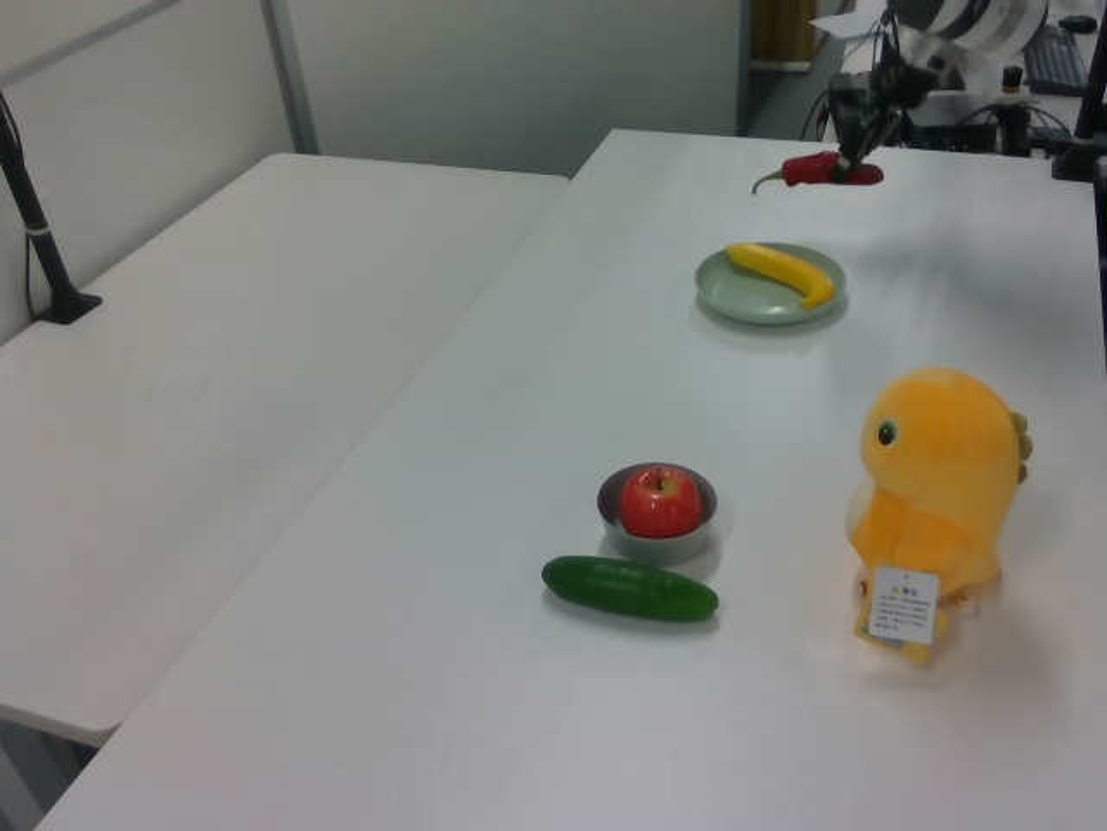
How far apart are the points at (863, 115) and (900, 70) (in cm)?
7.4
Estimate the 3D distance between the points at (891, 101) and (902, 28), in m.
0.086
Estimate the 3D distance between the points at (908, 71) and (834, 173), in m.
0.160
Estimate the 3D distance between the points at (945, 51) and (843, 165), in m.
0.187
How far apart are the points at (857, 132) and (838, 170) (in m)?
0.073
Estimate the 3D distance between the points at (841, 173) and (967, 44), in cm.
24.6
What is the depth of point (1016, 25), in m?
1.171
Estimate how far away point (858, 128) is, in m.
1.341
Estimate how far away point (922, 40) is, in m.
1.280
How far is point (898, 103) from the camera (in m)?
1.332
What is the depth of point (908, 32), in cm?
128.9
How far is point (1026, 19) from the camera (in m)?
1.169
